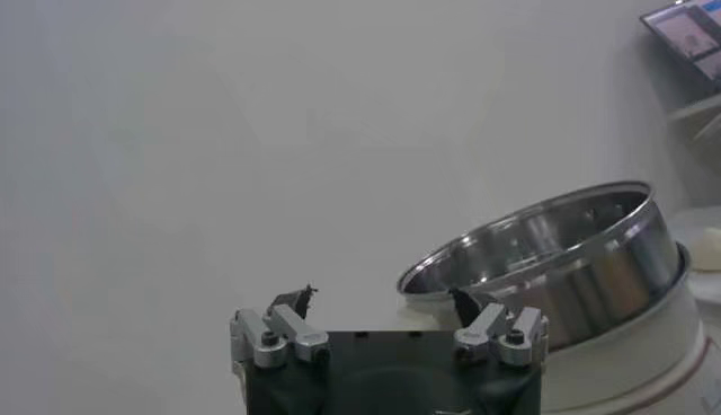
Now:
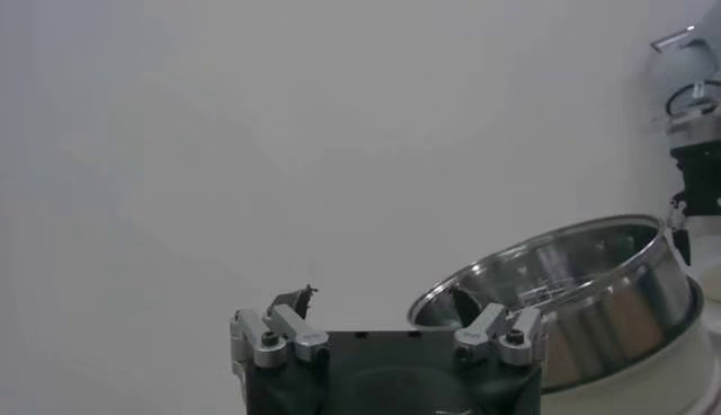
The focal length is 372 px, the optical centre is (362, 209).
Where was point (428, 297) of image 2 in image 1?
[418, 268]
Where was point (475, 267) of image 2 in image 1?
[466, 239]
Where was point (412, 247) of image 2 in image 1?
[403, 221]
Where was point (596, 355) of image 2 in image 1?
[584, 317]
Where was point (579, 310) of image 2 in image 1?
[568, 273]
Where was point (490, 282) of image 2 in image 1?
[480, 253]
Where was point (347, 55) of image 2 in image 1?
[335, 25]
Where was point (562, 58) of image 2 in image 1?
[555, 28]
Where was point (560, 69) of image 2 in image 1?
[553, 40]
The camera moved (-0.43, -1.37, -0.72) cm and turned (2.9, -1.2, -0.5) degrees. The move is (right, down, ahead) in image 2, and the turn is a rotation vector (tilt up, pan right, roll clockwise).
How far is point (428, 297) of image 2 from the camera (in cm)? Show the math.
In image 1: (418, 268)
Lens distortion: small
Corrected for the turn = (418, 268) rotated by (-2.9, 1.2, 0.5) degrees = (426, 288)
Shift in y = 288 − 297 = -9 px, too small to triangulate
Estimated depth ≈ 52.2 cm
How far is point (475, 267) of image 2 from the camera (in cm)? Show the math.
In image 1: (466, 239)
Lens distortion: small
Corrected for the turn = (466, 239) rotated by (-2.9, 1.2, 0.5) degrees = (475, 259)
Shift in y = 259 − 267 = -8 px, too small to triangulate
Estimated depth ≈ 56.2 cm
